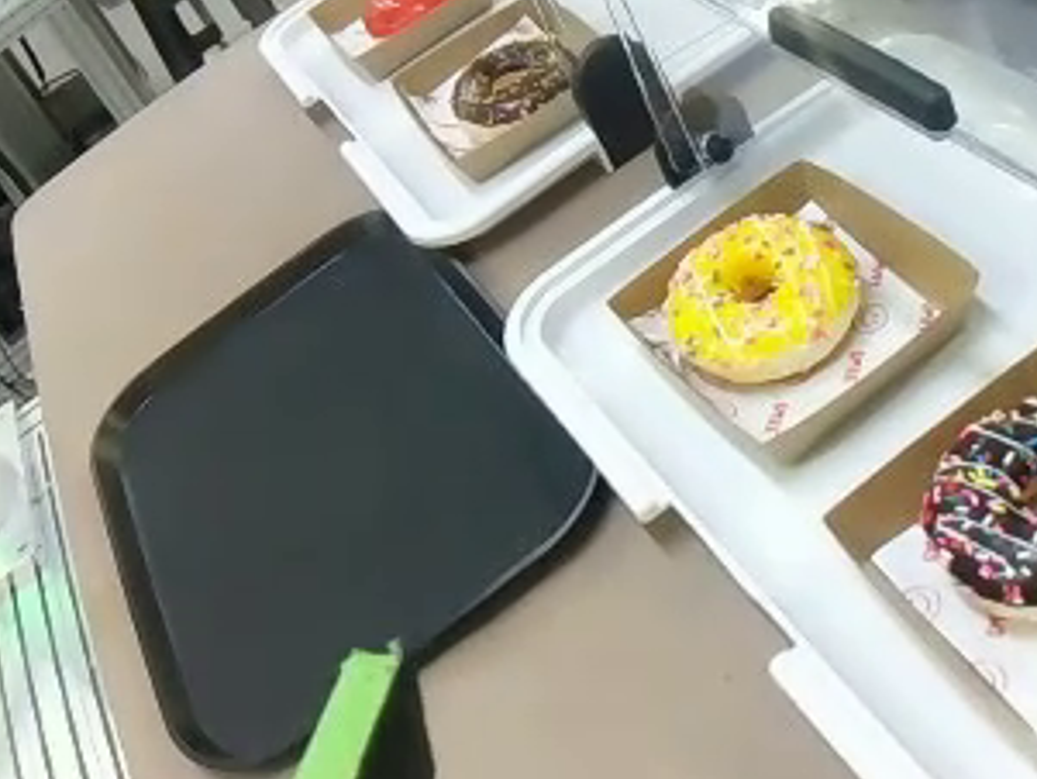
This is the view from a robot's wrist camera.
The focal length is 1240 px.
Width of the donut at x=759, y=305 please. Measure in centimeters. About 8.9 cm.
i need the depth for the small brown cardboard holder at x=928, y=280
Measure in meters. About 0.570 m.
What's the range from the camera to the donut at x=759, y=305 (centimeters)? About 57.6 cm.
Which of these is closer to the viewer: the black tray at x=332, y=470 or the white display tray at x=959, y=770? The white display tray.
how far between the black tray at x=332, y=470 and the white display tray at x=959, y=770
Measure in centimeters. About 38.7 cm.
